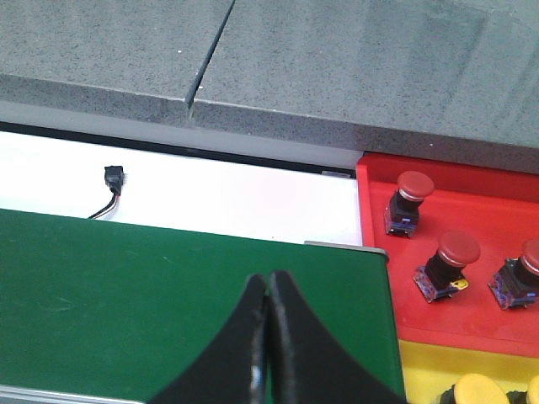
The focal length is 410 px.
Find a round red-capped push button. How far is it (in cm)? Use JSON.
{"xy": [459, 250], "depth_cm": 38.2}
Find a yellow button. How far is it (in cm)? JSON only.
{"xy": [474, 389], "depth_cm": 29.6}
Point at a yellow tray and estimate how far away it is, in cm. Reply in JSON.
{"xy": [433, 368], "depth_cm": 37.7}
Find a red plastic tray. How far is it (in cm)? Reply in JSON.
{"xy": [489, 204], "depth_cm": 53.8}
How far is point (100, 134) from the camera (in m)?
0.557
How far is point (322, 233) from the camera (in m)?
0.483
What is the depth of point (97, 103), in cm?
49.9
